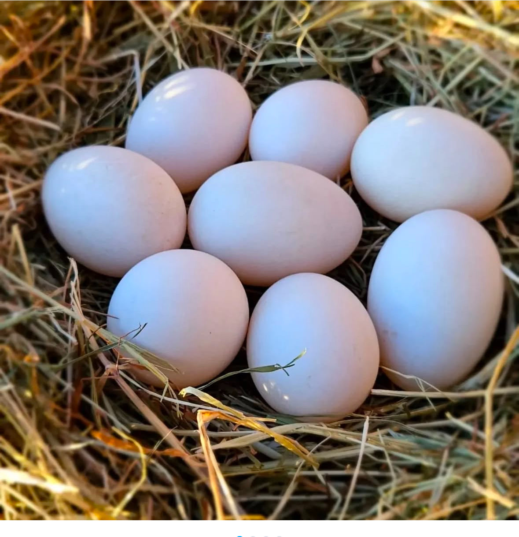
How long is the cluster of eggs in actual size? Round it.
It measures roughly 6 in.
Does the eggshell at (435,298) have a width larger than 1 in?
yes
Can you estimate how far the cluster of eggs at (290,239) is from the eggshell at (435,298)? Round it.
I'd say 2 in.
